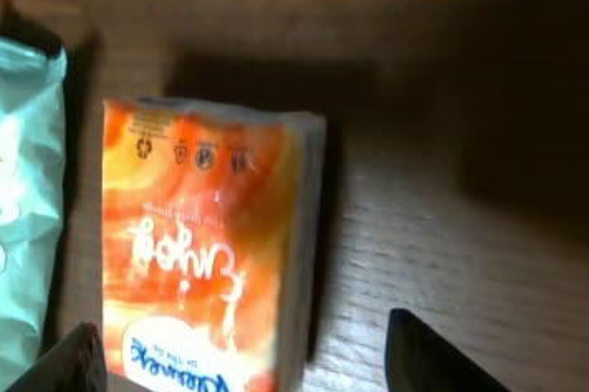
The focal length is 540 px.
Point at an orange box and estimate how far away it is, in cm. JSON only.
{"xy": [212, 166], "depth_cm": 11.3}
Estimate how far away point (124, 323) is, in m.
0.131
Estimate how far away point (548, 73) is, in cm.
11.0
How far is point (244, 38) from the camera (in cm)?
13.8
